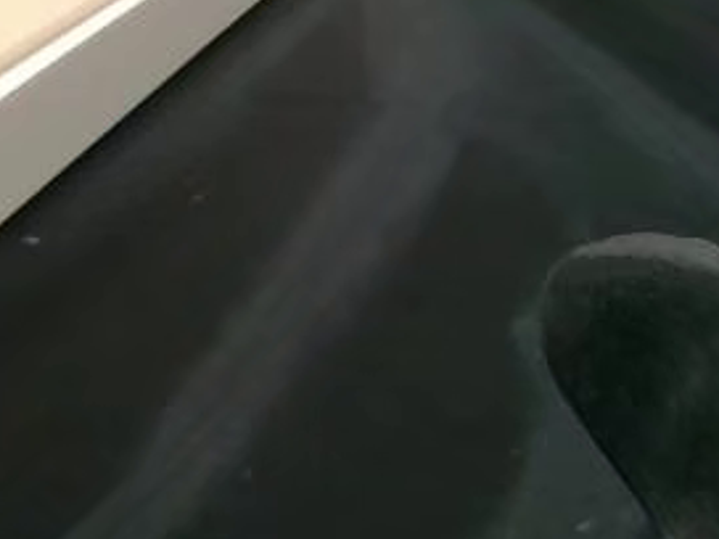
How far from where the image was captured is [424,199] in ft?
1.09

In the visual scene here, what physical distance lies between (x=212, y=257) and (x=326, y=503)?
0.09 meters

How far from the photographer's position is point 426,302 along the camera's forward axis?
0.28 m

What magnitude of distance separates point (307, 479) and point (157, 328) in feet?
0.19

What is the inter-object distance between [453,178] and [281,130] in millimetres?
61

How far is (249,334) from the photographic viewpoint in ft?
0.86

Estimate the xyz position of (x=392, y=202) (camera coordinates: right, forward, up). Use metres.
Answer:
(0.009, 0.327, 0.021)

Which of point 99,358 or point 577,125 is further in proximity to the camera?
point 577,125

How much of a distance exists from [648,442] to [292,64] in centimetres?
33.9

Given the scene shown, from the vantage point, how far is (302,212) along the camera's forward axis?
0.32 metres

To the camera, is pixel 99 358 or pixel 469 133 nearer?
pixel 99 358

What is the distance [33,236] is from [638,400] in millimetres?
218

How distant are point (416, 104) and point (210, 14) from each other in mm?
81

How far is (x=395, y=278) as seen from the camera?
0.29 meters

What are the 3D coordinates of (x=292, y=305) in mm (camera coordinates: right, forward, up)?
(-18, 276, -9)

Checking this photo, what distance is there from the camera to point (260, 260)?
0.29 metres

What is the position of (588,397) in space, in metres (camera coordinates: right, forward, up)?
(0.019, 0.100, -0.011)

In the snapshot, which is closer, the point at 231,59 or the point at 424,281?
the point at 424,281

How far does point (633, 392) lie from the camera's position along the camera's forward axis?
9.3 cm

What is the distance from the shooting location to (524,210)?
33.2cm

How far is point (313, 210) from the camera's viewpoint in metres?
0.32
